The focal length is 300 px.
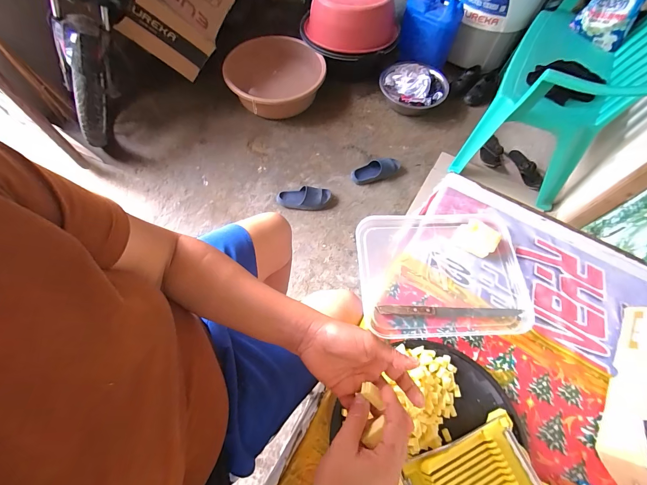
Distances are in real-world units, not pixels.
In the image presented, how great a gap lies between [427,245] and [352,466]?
42.8cm

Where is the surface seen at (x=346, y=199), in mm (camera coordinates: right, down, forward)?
(119, -219, 1547)

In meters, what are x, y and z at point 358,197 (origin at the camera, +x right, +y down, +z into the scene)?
(0.182, -0.234, 1.565)

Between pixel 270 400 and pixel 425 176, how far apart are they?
57.33 inches

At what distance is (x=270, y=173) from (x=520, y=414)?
1.438 metres

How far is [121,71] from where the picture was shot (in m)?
1.691

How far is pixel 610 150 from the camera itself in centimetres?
144.7

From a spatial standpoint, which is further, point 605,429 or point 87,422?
point 605,429

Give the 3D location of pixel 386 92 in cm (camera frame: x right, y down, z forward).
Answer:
(37.4, -89.0, 178.3)

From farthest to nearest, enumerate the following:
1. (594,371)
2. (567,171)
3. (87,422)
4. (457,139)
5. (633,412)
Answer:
(457,139) → (567,171) → (594,371) → (633,412) → (87,422)

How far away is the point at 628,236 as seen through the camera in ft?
3.674

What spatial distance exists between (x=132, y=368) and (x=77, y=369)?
3.9 centimetres

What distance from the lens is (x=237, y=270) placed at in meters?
0.383

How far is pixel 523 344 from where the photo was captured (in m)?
0.543

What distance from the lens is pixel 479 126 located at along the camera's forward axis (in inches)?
55.87

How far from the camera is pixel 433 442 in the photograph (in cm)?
45.7

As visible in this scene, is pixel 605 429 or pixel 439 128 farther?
pixel 439 128

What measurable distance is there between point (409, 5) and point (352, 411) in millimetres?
2293

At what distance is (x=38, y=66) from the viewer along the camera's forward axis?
141.7 cm

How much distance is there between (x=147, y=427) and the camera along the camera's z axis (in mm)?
240

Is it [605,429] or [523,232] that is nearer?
[605,429]

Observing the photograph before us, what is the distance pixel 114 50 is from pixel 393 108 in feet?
5.208

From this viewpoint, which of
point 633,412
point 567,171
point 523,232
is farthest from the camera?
point 567,171
